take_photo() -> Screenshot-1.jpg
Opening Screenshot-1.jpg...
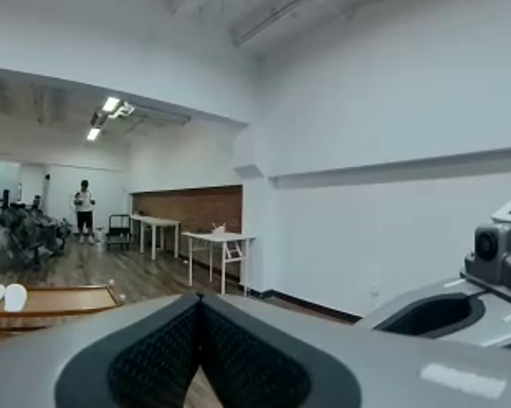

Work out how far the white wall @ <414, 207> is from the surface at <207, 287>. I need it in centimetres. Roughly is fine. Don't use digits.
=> two hundred fifty-four centimetres
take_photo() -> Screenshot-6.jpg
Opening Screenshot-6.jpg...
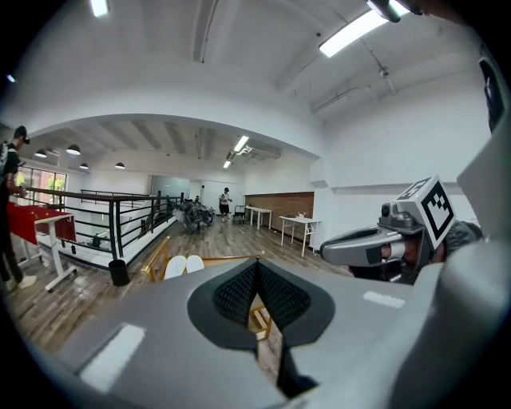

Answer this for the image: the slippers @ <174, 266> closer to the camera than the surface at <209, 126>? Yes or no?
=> yes
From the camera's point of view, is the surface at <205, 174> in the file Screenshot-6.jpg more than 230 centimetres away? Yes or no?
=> yes
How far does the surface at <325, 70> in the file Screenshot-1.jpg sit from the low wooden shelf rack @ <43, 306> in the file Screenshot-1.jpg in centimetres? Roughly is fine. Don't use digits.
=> two hundred ninety-four centimetres
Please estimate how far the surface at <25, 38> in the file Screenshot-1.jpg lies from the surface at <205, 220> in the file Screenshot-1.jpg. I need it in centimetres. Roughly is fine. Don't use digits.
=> three hundred fifty-five centimetres
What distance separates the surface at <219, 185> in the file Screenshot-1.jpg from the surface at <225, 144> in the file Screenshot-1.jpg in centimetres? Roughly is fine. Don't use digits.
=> sixty-five centimetres
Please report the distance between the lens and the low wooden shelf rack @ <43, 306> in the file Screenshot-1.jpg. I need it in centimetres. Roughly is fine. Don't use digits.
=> seventy-nine centimetres
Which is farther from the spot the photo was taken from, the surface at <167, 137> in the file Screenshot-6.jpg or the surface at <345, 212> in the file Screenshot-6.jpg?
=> the surface at <167, 137> in the file Screenshot-6.jpg
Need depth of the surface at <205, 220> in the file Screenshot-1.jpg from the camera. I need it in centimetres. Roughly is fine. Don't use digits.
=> four hundred twenty centimetres
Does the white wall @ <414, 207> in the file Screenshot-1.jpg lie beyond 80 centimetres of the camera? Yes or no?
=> yes
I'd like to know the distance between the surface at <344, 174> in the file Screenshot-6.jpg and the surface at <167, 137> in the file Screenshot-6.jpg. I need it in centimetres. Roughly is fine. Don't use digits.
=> six hundred centimetres
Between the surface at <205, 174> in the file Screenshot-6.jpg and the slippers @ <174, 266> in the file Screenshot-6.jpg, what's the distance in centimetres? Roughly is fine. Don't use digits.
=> five hundred seventy-nine centimetres
